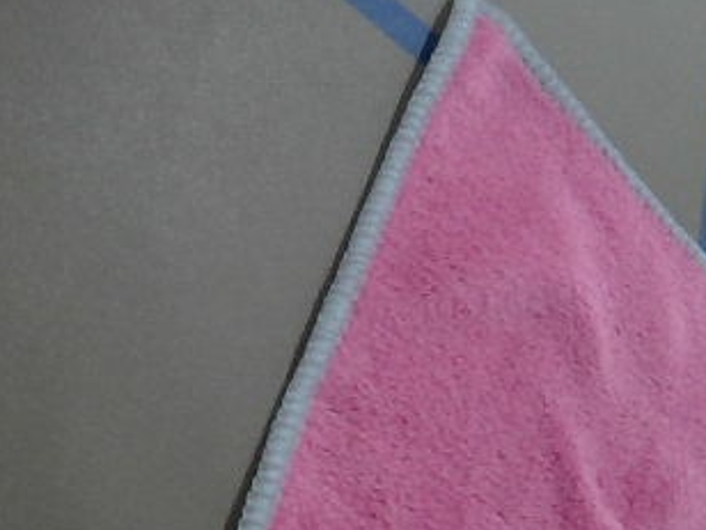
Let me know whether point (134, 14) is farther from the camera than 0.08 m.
Yep
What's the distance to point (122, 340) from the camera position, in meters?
Around 0.191 m
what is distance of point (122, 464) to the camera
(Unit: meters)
Around 0.187 m
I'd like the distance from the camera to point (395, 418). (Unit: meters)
Around 0.230 m
